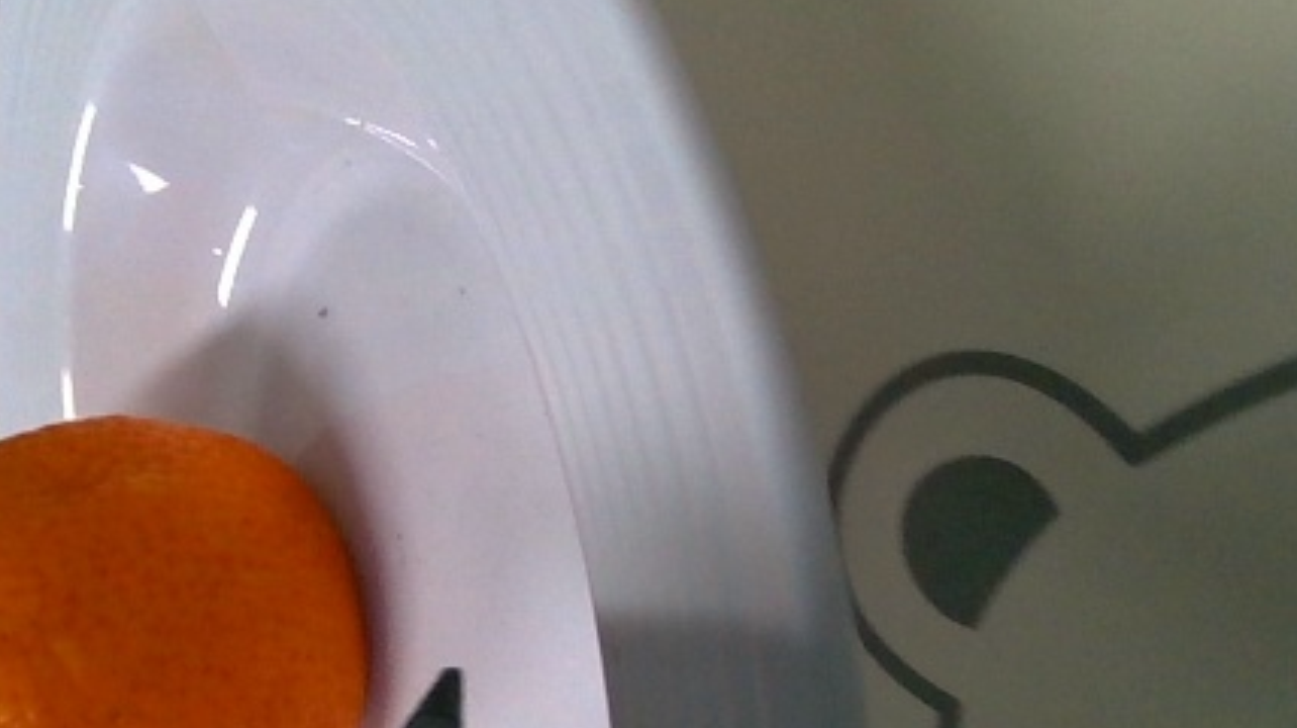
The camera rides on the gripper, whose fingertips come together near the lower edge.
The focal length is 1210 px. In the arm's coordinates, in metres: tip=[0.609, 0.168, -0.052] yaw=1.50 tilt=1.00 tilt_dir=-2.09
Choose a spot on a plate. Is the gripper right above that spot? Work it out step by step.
Plate: pixel (350, 186)
Spot straight below the gripper: (849, 624)
Offset right in the image ~ -0.077 m
Offset up in the image ~ 0.044 m
Image right, in the arm's axes = (cos(yaw), sin(yaw)) = (cos(1.50), sin(1.50)) = (0.071, 0.997)
Image up, in the arm's axes = (-sin(yaw), cos(yaw)) = (-0.997, 0.071)
Move = offset right * image right + offset up * image up = -0.077 * (0.071, 0.997) + 0.044 * (-0.997, 0.071) = (-0.049, -0.074) m
Goal = tip + move = (0.609, 0.168) + (-0.049, -0.074) = (0.560, 0.094) m
Length of the move = sqrt((-0.049)**2 + (-0.074)**2) = 0.089 m
Lined up (within 0.02 m)? 0.089 >= 0.02, so no
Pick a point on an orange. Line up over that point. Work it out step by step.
Orange: pixel (107, 641)
Spot straight below the gripper: (849, 624)
Offset right in the image ~ -0.068 m
Offset up in the image ~ -0.013 m
Image right, in the arm's axes = (cos(yaw), sin(yaw)) = (cos(1.50), sin(1.50)) = (0.071, 0.997)
Image up, in the arm's axes = (-sin(yaw), cos(yaw)) = (-0.997, 0.071)
Move = offset right * image right + offset up * image up = -0.068 * (0.071, 0.997) + (-0.013) * (-0.997, 0.071) = (0.008, -0.069) m
Goal = tip + move = (0.609, 0.168) + (0.008, -0.069) = (0.617, 0.099) m
Length of the move = sqrt(0.008**2 + (-0.069)**2) = 0.069 m
Lined up to begin with (within 0.02 m)? 0.069 >= 0.02, so no
